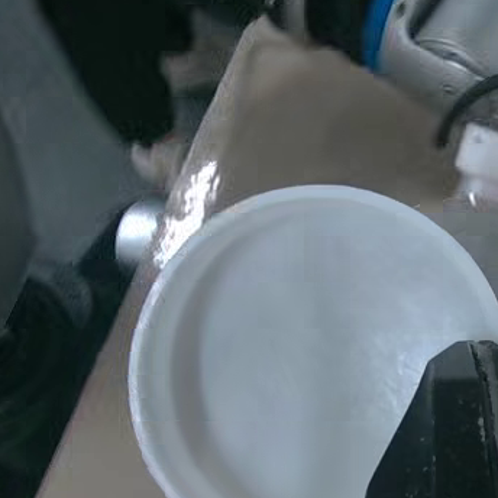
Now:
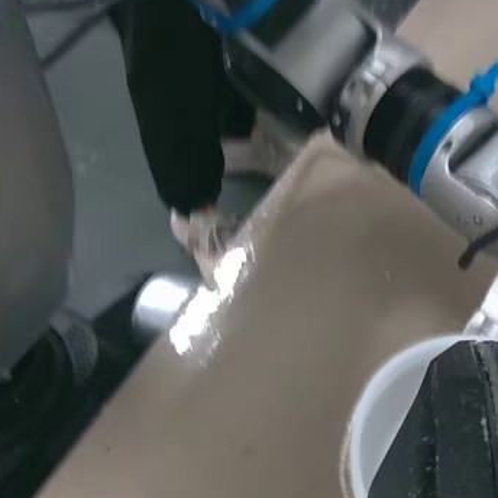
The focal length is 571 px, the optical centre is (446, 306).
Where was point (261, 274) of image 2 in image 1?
[230, 185]
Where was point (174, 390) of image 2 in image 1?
hidden
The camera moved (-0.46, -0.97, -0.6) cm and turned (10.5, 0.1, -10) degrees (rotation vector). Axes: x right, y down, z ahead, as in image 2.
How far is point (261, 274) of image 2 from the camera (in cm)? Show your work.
Same point in image 1: (230, 185)
Lens distortion: small
Without the rotation = (230, 185) rotated by (-10.5, -0.1, 10) degrees = (249, 256)
Shift in y = 256 - 274 = -18 px
Pixels from centre = 256 - 306 = -50 px
Depth = (focal length · move down - pixels from centre · move ahead) / shift = (571 · (-0.97) - (-50) · (-0.6)) / (-18) = (-553.87 - 30) / (-18) = -583.87 / (-18) = 32.4 cm
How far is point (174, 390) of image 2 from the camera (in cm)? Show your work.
Same point in image 1: hidden, so can't triangulate
Depth by eye ≈ 27.9 cm
